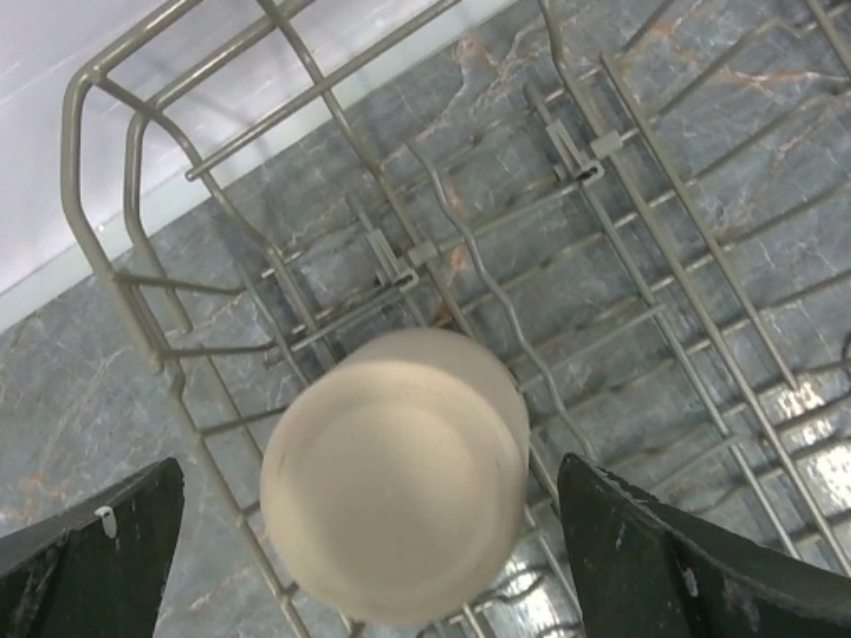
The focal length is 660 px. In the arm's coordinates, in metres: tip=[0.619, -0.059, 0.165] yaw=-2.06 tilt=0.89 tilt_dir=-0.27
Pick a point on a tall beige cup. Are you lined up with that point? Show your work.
Tall beige cup: pixel (393, 475)
Where the gripper would land if lowered straight down: (369, 472)
Gap right in the image ≈ 0.006 m
Gap up in the image ≈ 0.000 m
Image right, in the arm's axes = (cos(yaw), sin(yaw)) = (cos(-2.06), sin(-2.06)) = (-0.470, -0.883)
Image up, in the arm's axes = (-sin(yaw), cos(yaw)) = (0.883, -0.470)
Move = gap right × image right + gap up × image up = 0.006 × (-0.470, -0.883) + 0.000 × (0.883, -0.470) = (-0.003, -0.005) m
Target = tip + move = (0.619, -0.059) + (-0.003, -0.005) = (0.616, -0.064) m
Length of the move = √((-0.003)² + (-0.005)²) = 0.006 m
Lined up (within 0.02 m)? 0.006 < 0.02, so yes
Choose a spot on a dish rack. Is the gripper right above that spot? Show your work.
Dish rack: pixel (73, 167)
Where the gripper would land if lowered straight down: (369, 472)
Gap right in the image ≈ -0.110 m
Gap up in the image ≈ 0.090 m
Image right, in the arm's axes = (cos(yaw), sin(yaw)) = (cos(-2.06), sin(-2.06)) = (-0.470, -0.883)
Image up, in the arm's axes = (-sin(yaw), cos(yaw)) = (0.883, -0.470)
Move = gap right × image right + gap up × image up = -0.110 × (-0.470, -0.883) + 0.090 × (0.883, -0.470) = (0.131, 0.055) m
Target = tip + move = (0.619, -0.059) + (0.131, 0.055) = (0.750, -0.004) m
Length of the move = √(0.131² + 0.055²) = 0.142 m
Lined up (within 0.02 m)? 0.142 ≥ 0.02, so no
